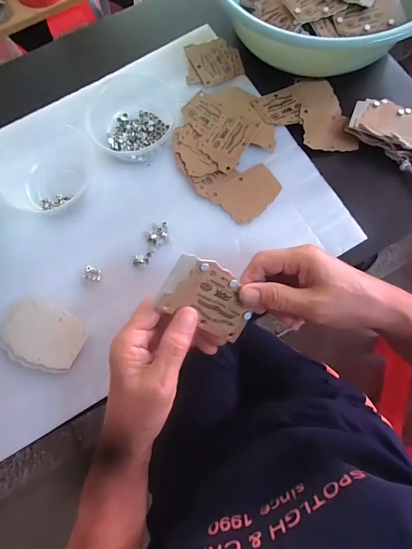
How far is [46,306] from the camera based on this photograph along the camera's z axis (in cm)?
35.8

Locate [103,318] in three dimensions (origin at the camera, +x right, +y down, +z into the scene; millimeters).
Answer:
(-112, 46, 358)

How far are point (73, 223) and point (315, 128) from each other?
320mm

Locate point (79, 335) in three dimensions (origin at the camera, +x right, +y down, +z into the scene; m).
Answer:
(-0.136, 0.063, 0.355)

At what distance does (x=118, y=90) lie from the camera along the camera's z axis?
15.96 inches

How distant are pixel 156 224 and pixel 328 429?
0.310 m

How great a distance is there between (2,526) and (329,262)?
137.0cm

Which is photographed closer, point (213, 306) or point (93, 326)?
point (213, 306)

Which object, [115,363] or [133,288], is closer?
[115,363]

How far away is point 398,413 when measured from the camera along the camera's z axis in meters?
0.807

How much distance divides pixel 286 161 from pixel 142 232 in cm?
19.5

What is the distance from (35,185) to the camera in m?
0.382

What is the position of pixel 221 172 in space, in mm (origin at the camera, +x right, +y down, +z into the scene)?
(19, -126, 369)

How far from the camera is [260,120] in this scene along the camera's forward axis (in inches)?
14.60

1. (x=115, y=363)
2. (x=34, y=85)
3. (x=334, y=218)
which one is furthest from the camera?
(x=34, y=85)

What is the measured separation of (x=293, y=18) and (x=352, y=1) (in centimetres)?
7.0

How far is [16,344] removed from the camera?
357mm

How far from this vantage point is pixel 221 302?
276mm

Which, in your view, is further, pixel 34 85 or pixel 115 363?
pixel 34 85

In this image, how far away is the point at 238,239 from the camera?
1.175 ft

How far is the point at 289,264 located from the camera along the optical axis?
264 mm

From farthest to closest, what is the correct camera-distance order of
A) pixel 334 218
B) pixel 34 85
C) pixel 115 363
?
pixel 34 85 > pixel 334 218 > pixel 115 363

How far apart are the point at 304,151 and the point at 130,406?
0.330 m
